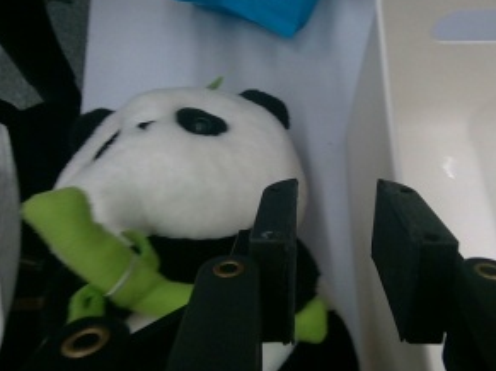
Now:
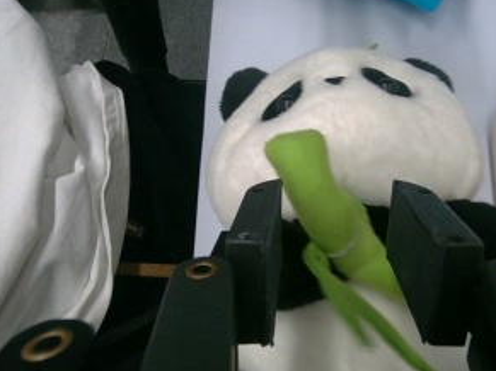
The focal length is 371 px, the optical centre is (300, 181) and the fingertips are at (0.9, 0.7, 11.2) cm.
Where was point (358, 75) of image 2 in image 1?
[169, 118]
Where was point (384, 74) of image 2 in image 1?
[204, 112]
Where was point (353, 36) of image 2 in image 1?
[223, 65]
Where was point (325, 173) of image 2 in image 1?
[83, 225]
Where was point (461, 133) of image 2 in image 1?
[265, 164]
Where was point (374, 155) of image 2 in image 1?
[167, 195]
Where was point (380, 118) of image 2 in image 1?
[175, 160]
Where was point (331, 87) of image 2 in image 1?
[137, 133]
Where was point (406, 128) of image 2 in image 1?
[201, 167]
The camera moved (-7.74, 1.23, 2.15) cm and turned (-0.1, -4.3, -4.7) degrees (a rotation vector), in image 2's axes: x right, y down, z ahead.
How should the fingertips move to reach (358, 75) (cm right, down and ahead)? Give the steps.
Same point in image 1: (169, 118)
Lens distortion: small
With the camera's turn undone = (169, 118) rotated by (0.1, 4.3, 4.7) degrees = (205, 110)
Parallax in x = 205 - 358 = -153 px
Pixels from centre = 205 - 300 = -95 px
Depth = (focal length * move right - pixels from centre * move ahead) / parallax = (371 * (-7.74) - (-95) * 2.15) / (-153) = (-2871.54 - (-204.25)) / (-153) = -2667.29 / (-153) = 17.4 cm
Right of the camera = (x - centre x) * depth / focal length = (358 - 300) * 17.4 / 371 = 2.7 cm
Down from the camera = (y - centre y) * depth / focal length = (75 - 181) * 17.4 / 371 = -5.0 cm
Offset = (right, down, depth) - fingertips = (2.7, -5.0, 17.4) - (0.9, 0.7, 11.2) = (1.8, -5.7, 6.2) cm
Is that point where the fingertips would close? no
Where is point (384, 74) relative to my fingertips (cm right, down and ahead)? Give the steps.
Same point in image 1: (204, 112)
Lens distortion: small
With the camera's turn undone = (204, 112) rotated by (0.1, 4.3, 4.7) degrees = (239, 106)
Parallax in x = 239 - 384 = -145 px
Pixels from centre = 239 - 300 = -61 px
Depth = (focal length * move right - pixels from centre * move ahead) / parallax = (371 * (-7.74) - (-61) * 2.15) / (-145) = (-2871.54 - (-131.15)) / (-145) = -2740.39 / (-145) = 18.9 cm
Right of the camera = (x - centre x) * depth / focal length = (384 - 300) * 18.9 / 371 = 4.3 cm
Down from the camera = (y - centre y) * depth / focal length = (74 - 181) * 18.9 / 371 = -5.5 cm
Offset = (right, down, depth) - fingertips = (4.3, -5.5, 18.9) - (0.9, 0.7, 11.2) = (3.4, -6.2, 7.7) cm
Is that point where the fingertips would close? no
